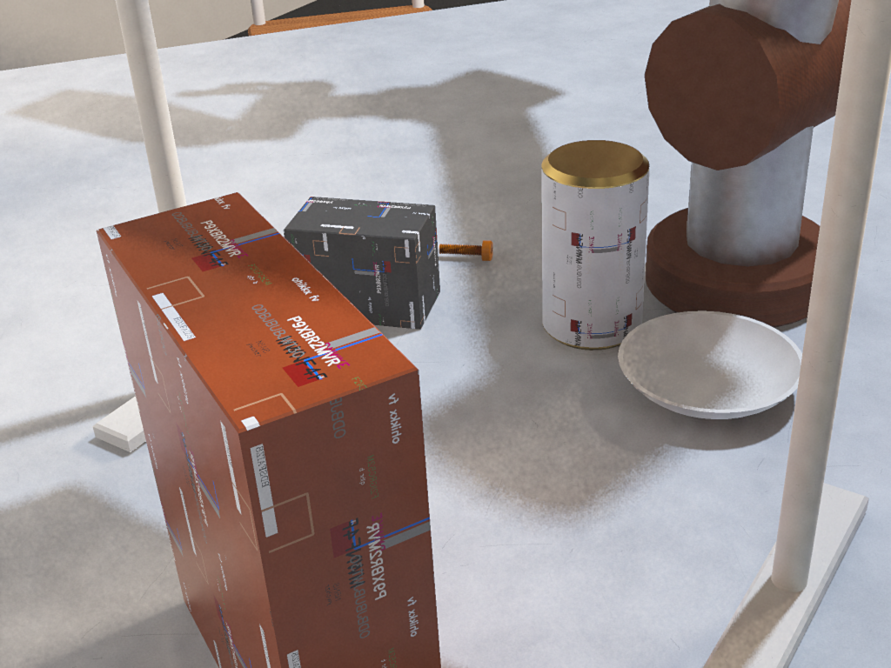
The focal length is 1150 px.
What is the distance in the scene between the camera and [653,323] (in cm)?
72.8

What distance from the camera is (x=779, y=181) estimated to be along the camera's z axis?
28.58 inches

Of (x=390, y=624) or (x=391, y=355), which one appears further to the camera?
(x=390, y=624)

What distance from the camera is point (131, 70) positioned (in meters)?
0.62

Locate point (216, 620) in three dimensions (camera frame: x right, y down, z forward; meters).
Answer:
(-0.099, 0.124, 0.495)

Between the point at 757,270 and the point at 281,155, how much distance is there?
18.65 inches

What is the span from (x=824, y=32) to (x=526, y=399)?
28.2cm

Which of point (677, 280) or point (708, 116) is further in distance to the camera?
point (677, 280)

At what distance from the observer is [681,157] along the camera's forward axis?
994 mm

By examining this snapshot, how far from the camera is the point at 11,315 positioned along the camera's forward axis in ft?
2.69

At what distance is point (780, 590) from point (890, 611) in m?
0.05

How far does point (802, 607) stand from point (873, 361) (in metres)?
0.24

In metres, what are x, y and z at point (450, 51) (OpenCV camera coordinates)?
(0.005, -0.311, 1.264)

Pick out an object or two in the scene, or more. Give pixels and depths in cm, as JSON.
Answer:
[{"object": "box", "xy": [373, 255], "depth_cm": 75.4}]

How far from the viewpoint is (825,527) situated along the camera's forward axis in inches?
22.68

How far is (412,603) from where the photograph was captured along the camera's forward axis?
41.3 centimetres

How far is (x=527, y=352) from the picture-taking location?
74.6 cm

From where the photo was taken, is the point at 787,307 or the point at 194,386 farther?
the point at 787,307
